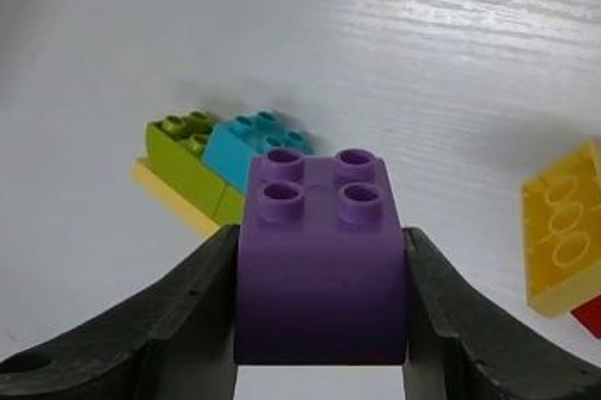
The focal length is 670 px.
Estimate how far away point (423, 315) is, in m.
0.10
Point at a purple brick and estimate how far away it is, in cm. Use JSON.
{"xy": [320, 256], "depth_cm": 12.5}
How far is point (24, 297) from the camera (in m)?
0.40
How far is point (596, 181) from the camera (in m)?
0.21
